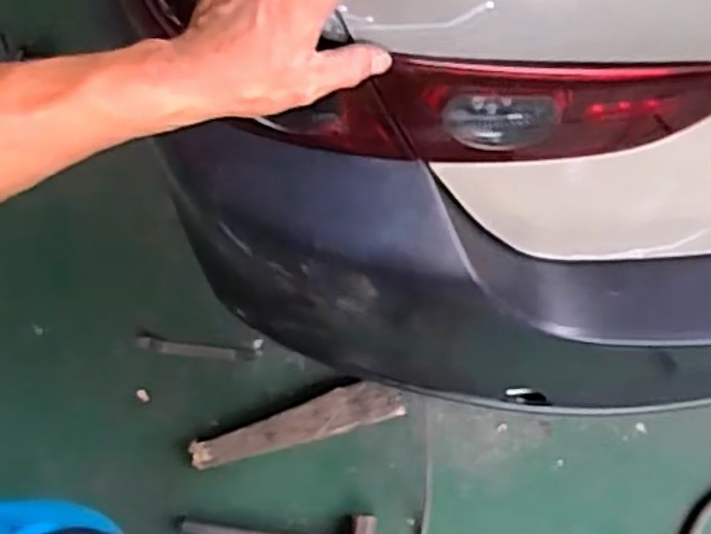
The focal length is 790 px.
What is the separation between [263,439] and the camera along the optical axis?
1.37m

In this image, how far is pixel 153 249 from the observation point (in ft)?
5.06

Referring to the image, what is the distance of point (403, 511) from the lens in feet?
4.35

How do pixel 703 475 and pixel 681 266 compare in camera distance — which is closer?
pixel 681 266

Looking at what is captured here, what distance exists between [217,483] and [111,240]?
1.743 ft

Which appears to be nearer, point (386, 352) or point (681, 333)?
point (681, 333)

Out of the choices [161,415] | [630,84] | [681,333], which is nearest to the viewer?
[630,84]

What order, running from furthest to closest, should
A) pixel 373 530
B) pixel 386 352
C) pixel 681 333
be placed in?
pixel 373 530 > pixel 386 352 > pixel 681 333

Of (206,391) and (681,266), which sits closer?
(681,266)

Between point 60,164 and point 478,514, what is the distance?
3.449 ft

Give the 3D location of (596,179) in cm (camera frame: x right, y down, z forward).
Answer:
(18.9, -6.8, 61.8)

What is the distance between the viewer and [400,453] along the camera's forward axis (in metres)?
1.37

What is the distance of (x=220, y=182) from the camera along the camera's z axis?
0.68 m

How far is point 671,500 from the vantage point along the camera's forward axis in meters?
1.32

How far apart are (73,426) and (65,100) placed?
1.12m

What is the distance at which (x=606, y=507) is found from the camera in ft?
4.35

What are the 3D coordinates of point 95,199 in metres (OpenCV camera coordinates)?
(-0.514, -0.133, 1.571)

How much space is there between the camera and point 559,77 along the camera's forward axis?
0.52 metres

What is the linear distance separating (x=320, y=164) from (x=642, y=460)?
0.97 m

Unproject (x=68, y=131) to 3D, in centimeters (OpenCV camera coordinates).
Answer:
(-16.2, -7.7, 45.0)

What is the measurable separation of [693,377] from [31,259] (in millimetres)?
1260

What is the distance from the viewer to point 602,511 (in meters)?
1.32

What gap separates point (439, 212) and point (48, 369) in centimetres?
111.9
